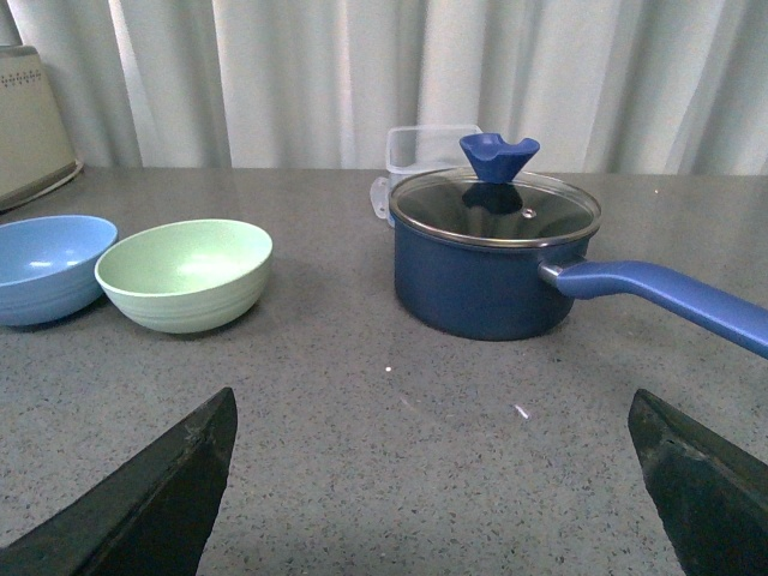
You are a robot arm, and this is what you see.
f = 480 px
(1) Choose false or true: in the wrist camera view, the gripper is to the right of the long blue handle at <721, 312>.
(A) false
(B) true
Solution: (A) false
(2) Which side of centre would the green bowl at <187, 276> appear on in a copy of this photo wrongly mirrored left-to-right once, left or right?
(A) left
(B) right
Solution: (B) right
